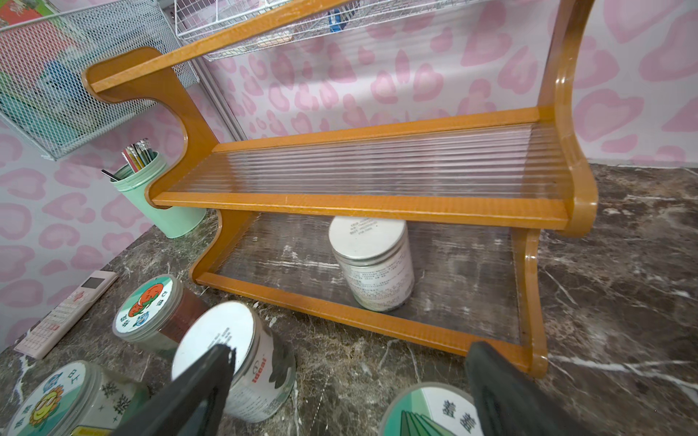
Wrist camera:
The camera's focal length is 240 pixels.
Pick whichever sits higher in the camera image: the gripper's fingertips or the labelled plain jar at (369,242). the labelled plain jar at (369,242)
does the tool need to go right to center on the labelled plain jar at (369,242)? yes
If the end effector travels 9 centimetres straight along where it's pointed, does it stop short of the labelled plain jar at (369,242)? yes
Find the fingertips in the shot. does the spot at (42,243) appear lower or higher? higher
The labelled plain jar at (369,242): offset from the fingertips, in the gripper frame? 2.2 centimetres right, 4.3 centimetres down, 14.9 centimetres forward
